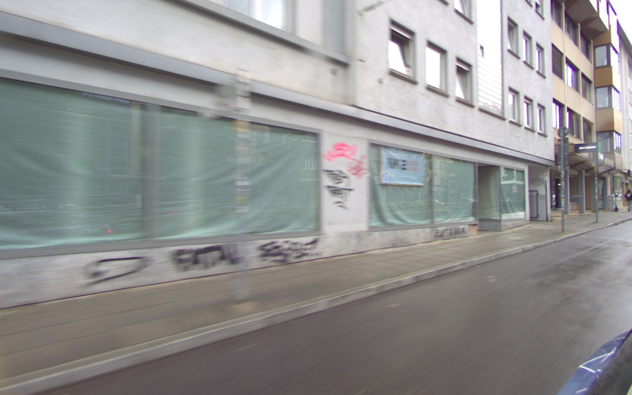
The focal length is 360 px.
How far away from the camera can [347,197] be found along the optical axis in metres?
8.15

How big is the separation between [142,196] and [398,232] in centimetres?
637

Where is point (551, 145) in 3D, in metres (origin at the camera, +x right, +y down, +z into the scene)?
(11.32, -2.40, 17.67)

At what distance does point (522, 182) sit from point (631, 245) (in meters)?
5.37

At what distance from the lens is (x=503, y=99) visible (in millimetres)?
14074

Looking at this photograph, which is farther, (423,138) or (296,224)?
(423,138)

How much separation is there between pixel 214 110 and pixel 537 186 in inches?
743

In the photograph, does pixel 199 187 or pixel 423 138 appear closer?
pixel 199 187

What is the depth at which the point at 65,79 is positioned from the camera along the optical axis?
4.50 meters

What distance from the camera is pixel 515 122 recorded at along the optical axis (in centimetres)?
1470

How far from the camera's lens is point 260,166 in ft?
21.9

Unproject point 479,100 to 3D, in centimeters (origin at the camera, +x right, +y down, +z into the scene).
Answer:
(557, -320, 1240)

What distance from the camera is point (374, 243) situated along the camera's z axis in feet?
28.6

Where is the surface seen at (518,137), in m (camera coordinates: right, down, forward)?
(8.19, -2.35, 14.83)

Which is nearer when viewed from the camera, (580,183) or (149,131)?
(149,131)

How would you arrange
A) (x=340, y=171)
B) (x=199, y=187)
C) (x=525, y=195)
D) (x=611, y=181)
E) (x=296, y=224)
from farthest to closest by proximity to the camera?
(x=611, y=181), (x=525, y=195), (x=340, y=171), (x=296, y=224), (x=199, y=187)

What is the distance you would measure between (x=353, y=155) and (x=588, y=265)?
5416mm

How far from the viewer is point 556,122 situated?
18.3 meters

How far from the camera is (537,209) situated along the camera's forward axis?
18825 mm

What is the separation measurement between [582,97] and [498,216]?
14737 millimetres

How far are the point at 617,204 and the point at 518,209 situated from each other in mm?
19662

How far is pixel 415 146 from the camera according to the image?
10019mm

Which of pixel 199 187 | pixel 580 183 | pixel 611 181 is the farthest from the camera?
pixel 611 181
